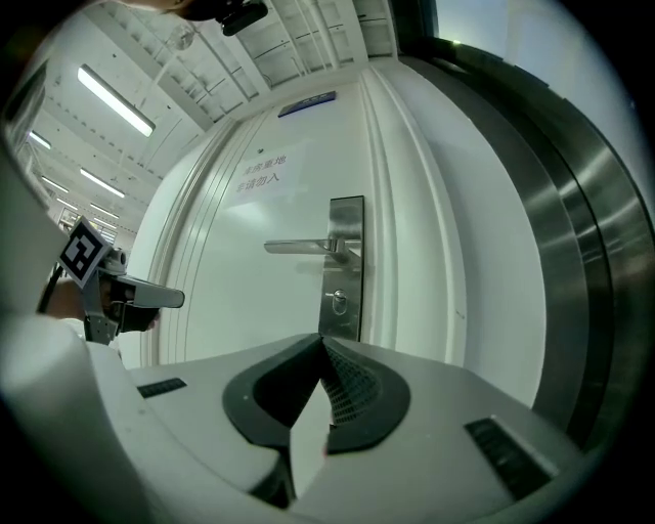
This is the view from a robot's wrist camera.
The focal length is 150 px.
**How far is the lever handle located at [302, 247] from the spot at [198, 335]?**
Roughly 41.5 cm

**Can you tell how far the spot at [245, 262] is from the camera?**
Roughly 34.4 cm

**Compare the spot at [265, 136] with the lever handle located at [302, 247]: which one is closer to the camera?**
The lever handle located at [302, 247]

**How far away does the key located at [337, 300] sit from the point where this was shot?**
Roughly 24.8 cm

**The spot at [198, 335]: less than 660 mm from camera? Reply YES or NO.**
YES

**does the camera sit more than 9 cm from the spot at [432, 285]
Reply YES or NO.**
YES

